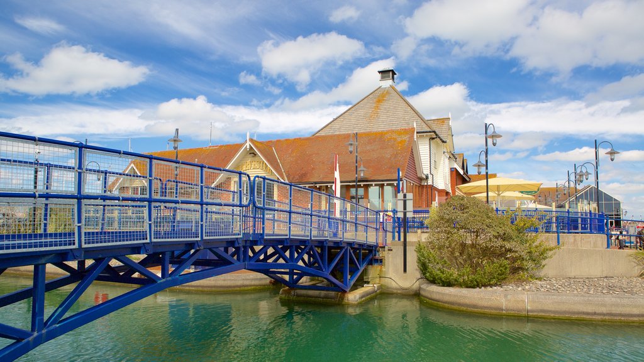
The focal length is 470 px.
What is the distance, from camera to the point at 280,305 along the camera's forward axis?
58.1ft

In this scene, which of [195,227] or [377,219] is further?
[377,219]

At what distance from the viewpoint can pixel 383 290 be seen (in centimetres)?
1956

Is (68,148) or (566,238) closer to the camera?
(68,148)

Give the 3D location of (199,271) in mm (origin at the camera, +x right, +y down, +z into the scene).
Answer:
(-2532, 1872, 9734)

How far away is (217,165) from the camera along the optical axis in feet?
107

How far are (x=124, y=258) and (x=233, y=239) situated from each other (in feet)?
9.83

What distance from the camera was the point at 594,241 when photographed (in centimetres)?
1983

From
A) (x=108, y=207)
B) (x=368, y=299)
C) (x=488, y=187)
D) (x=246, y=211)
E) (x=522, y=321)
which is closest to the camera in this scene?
(x=108, y=207)

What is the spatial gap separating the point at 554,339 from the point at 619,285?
4995 mm

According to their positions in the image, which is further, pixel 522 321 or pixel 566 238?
pixel 566 238

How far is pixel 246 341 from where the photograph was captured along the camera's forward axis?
13.1 metres

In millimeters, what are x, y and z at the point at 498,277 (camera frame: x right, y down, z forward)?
(6216, 3402, 16656)

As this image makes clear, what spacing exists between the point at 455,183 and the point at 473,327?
30.5 meters

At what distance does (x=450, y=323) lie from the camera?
14.6 metres

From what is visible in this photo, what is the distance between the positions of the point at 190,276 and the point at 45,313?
1017cm

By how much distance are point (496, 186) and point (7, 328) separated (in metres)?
21.7

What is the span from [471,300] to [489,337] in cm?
255

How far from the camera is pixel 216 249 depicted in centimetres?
1030

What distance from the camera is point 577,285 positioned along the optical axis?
16.5 meters

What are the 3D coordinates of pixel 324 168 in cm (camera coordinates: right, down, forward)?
(14, -80, 2928)

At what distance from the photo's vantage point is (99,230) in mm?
7332

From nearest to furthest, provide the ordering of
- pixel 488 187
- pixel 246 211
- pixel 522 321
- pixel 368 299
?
1. pixel 246 211
2. pixel 522 321
3. pixel 368 299
4. pixel 488 187
